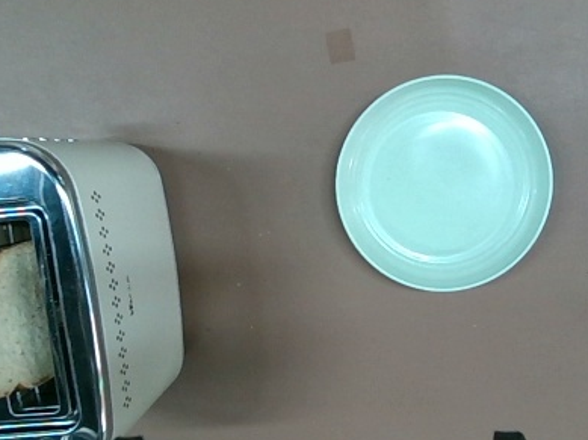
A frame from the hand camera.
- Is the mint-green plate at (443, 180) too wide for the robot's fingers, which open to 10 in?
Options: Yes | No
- No
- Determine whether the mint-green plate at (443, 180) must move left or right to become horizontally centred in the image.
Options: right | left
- left
